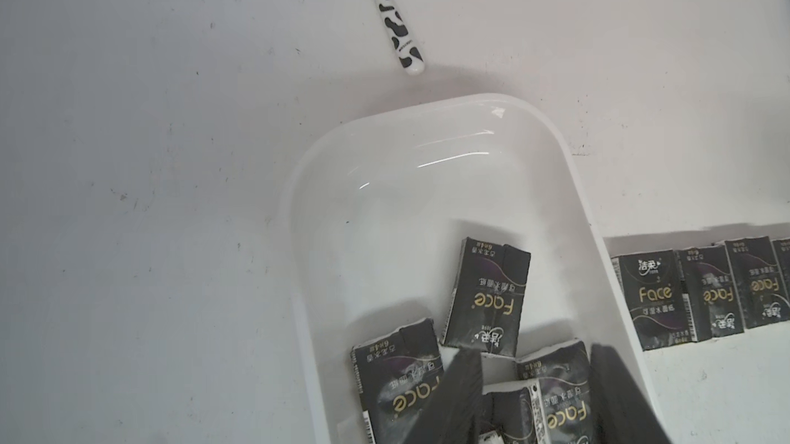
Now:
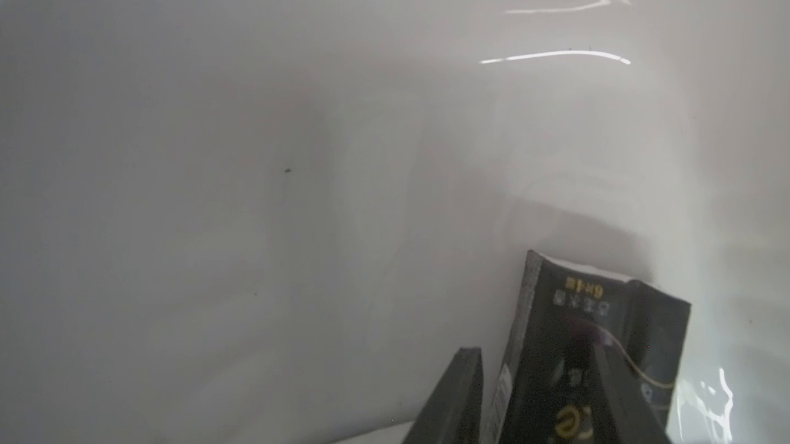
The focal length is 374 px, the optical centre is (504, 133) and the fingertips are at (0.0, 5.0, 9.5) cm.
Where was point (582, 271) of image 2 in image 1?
[483, 241]
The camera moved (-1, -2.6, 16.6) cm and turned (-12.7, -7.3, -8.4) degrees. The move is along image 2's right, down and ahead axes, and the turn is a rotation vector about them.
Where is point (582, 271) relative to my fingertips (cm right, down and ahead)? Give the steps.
Match in image 1: (483, 241)
Lens distortion: small
Corrected for the turn = (483, 241) rotated by (12.7, 7.3, 8.4) degrees = (522, 155)
Disparity in y = 155 − 271 = -116 px
Pixels from centre = 155 − 133 = 22 px
Depth = (focal length × move down − pixels from centre × move ahead) / disparity = (374 × (-2.6) − 22 × 16.6) / (-116) = (-972.4 − 365.2) / (-116) = -1337.6 / (-116) = 11.5 cm
Right of the camera ≈ 2.4 cm
Down from the camera ≈ 4.0 cm
From the fingertips = (right, down, depth) − fingertips = (2.4, 4.0, 11.5) − (0.0, 5.0, 9.5) = (2.4, -1.0, 2.0) cm
Would the fingertips close on that exact spot? no
